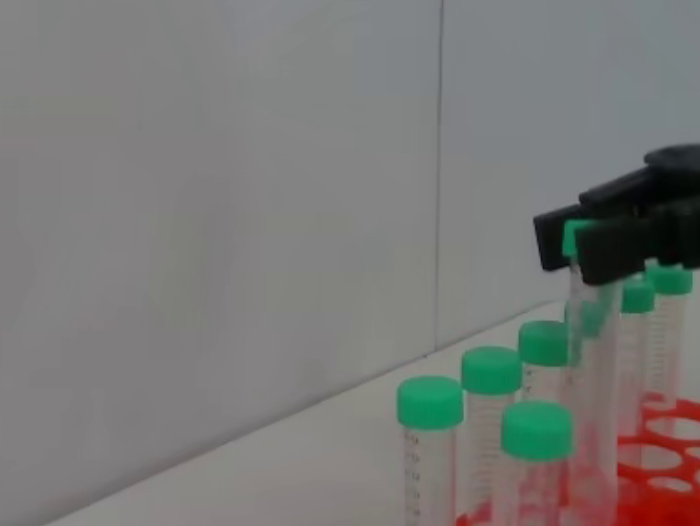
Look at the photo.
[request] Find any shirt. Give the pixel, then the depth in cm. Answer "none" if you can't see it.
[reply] none
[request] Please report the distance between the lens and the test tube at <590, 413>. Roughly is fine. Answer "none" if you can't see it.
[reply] about 40 centimetres
